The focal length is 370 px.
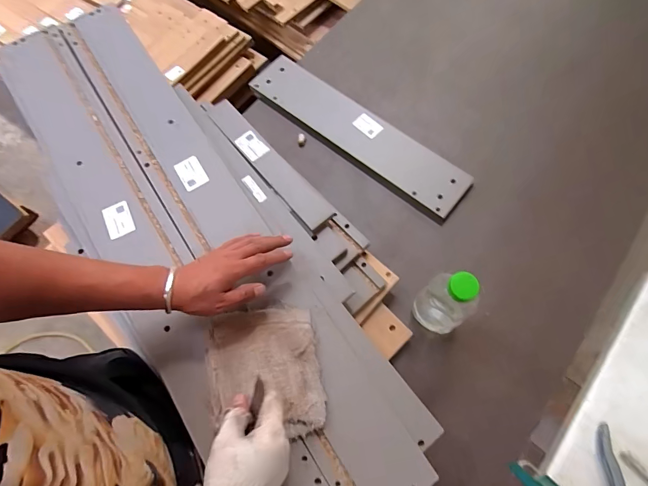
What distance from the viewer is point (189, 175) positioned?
25.50 inches

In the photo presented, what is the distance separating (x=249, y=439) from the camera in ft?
1.342

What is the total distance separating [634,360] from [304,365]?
0.463 meters

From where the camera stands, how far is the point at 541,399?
1.942 feet

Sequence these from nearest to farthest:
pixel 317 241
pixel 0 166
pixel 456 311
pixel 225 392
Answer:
pixel 225 392, pixel 456 311, pixel 317 241, pixel 0 166

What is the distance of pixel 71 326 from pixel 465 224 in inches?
31.32

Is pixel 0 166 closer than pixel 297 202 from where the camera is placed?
No

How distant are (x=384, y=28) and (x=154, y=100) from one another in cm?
68.5

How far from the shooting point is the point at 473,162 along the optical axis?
86.3 centimetres

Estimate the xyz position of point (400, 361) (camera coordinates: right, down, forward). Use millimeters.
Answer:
(142, 218, 663)

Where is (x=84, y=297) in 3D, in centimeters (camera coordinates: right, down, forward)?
(-26.8, 6.2, 43.8)

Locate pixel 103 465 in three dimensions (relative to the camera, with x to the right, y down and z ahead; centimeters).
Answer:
(-18.5, 18.9, 32.7)

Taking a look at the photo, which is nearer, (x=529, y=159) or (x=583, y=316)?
(x=583, y=316)

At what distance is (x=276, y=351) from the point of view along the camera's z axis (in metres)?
0.518

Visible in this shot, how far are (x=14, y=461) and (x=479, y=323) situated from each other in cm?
63.5

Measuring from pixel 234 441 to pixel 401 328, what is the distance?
1.118 ft

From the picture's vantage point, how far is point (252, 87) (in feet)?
2.829

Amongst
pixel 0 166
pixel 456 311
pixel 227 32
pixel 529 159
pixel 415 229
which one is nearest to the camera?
pixel 456 311

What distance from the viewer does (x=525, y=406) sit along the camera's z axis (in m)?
0.593

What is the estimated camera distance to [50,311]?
0.439 metres

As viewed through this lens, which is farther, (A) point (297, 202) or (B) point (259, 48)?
(B) point (259, 48)

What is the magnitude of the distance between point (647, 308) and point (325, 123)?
671 millimetres

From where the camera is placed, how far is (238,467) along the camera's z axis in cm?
38.9
